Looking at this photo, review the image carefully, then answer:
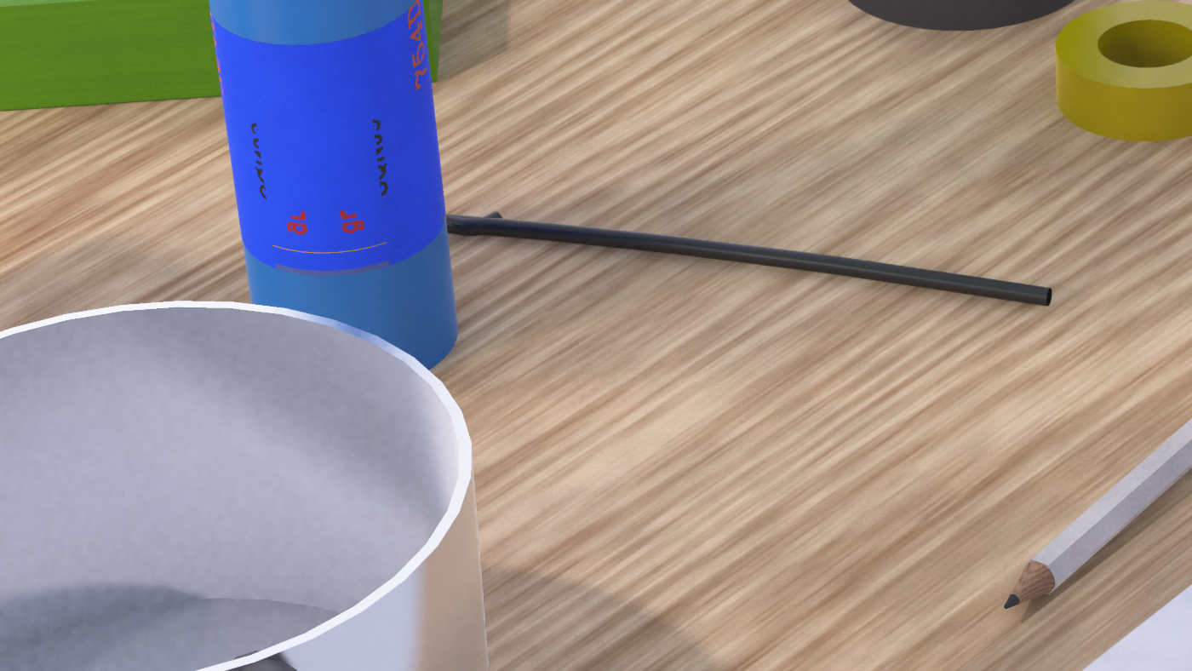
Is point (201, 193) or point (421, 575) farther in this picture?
point (201, 193)

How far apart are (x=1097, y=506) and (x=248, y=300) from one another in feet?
0.94

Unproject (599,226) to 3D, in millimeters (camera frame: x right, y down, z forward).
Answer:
(1, -33, 1307)

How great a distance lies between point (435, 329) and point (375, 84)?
8.7 centimetres

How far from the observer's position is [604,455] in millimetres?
1199

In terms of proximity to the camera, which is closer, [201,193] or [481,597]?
[481,597]

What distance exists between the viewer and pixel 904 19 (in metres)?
1.40

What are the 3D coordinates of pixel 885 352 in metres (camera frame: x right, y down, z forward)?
(0.084, 0.005, 1.234)

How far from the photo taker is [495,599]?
1143 mm

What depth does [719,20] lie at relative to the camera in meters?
1.42

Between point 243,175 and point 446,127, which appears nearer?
point 243,175

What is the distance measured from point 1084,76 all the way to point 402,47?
0.25 meters

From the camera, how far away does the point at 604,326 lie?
125.8 cm

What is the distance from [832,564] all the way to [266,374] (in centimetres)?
16.3

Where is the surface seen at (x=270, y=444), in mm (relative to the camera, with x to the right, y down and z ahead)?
(-86, 29, 1117)

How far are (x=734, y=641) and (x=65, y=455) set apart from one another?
7.21 inches

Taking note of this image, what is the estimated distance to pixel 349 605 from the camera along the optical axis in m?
1.13

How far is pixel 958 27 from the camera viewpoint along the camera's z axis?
4.583 ft

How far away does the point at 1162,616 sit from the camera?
8.078 feet

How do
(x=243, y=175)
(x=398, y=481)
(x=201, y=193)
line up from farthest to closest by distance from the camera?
1. (x=201, y=193)
2. (x=243, y=175)
3. (x=398, y=481)

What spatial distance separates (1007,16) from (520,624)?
1.167 ft

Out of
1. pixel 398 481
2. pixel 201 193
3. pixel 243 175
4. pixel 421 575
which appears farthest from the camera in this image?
pixel 201 193

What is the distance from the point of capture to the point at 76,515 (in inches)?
44.39
